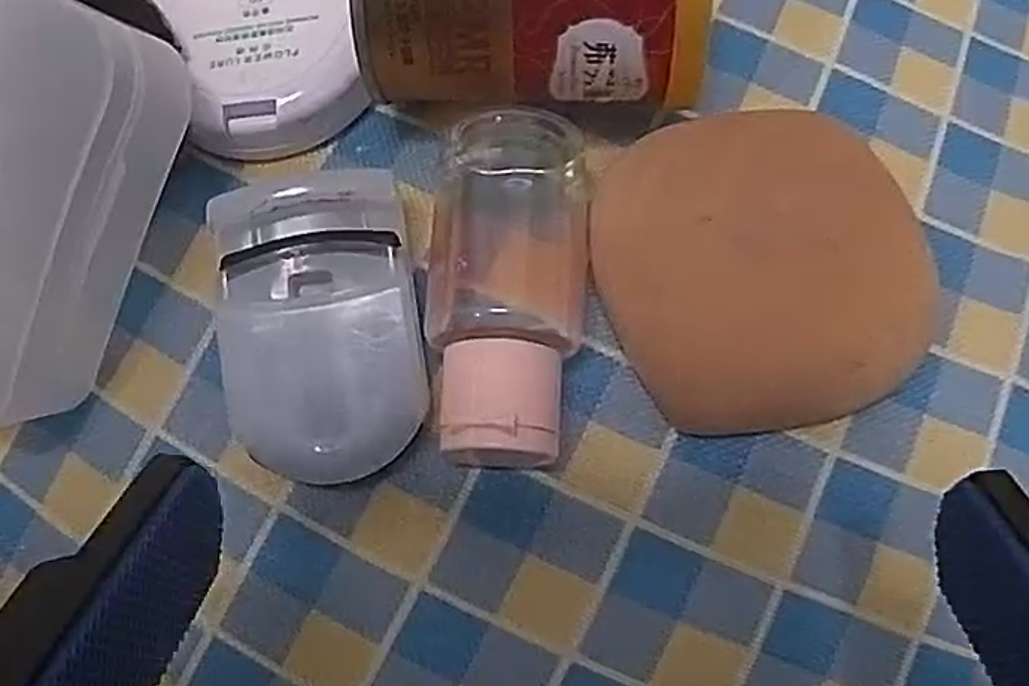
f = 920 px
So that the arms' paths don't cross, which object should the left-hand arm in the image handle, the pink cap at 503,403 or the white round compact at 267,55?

the white round compact

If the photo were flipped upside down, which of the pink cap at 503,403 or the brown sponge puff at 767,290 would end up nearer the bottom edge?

the brown sponge puff

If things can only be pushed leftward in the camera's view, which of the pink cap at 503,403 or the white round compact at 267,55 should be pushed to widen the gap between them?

the white round compact

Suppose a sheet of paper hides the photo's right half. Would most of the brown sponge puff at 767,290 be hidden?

yes

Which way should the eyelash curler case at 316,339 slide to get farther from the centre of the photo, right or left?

left

